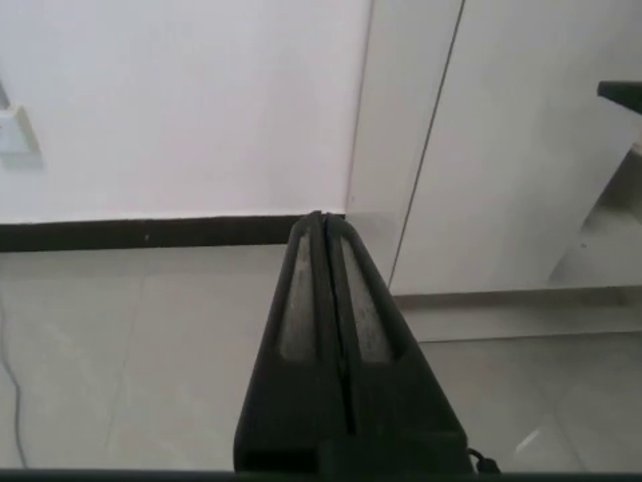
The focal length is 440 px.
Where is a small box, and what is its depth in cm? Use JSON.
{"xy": [2, 130], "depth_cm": 48.8}
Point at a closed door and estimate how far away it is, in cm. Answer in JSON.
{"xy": [543, 121], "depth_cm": 33.6}
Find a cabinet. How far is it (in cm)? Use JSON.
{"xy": [397, 147], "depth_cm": 39.1}
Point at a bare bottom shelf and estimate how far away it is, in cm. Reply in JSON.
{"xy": [617, 255], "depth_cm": 52.1}
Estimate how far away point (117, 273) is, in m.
0.599
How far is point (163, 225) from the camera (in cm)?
60.4
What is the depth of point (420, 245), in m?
0.415
